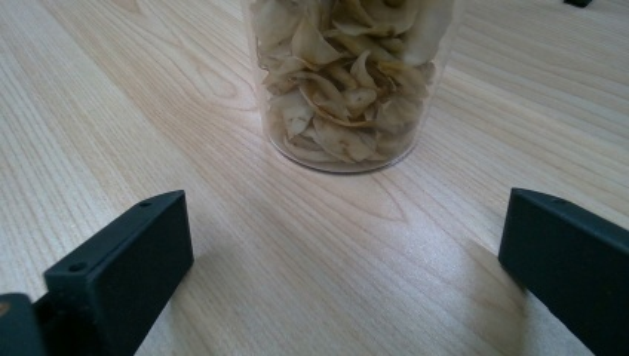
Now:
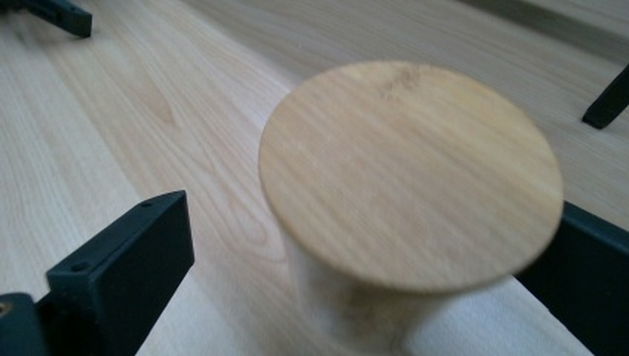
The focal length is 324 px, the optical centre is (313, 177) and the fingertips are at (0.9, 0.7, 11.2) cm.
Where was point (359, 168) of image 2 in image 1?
out of view
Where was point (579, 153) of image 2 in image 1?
[562, 25]
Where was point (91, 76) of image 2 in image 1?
out of view
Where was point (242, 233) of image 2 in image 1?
[210, 90]
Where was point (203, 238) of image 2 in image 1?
[167, 95]
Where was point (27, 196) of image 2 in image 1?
out of view
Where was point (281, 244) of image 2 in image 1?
[252, 96]
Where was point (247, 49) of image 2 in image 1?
out of view
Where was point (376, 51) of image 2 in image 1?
out of view
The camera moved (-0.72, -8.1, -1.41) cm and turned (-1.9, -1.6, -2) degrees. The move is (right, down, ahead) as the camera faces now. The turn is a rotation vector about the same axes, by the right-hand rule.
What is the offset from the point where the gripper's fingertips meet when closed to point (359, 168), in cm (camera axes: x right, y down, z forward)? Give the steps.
Same point in image 1: out of view, so can't triangulate
Depth ~ 8.9 cm
Right of the camera = (x - centre x) * depth / focal length = (359 - 313) * 8.9 / 324 = 1.3 cm
Down from the camera = (y - centre y) * depth / focal length = (168 - 177) * 8.9 / 324 = -0.2 cm
From the fingertips = (right, down, depth) - fingertips = (1.3, -0.2, 8.9) - (0.9, 0.7, 11.2) = (0.4, -0.9, -2.3) cm
Between the fingers? maybe
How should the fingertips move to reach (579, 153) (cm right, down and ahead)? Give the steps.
Same point in image 1: (562, 25)
Lens distortion: small
Corrected for the turn = (562, 25) rotated by (1.9, 1.6, 2) degrees = (587, 17)
Parallax in y = 17 - 153 = -136 px
Pixels from centre = 17 - 177 = -160 px
Depth = (focal length * move down - pixels from centre * move ahead) / parallax = (324 * (-8.1) - (-160) * (-1.41)) / (-136) = (-2624.4 - 225.6) / (-136) = -2850 / (-136) = 21.0 cm
Right of the camera ~ 17.4 cm
Down from the camera ~ -1.6 cm
From the fingertips = (right, down, depth) - fingertips = (17.4, -1.6, 21.0) - (0.9, 0.7, 11.2) = (16.5, -2.3, 9.8) cm
Between the fingers? no
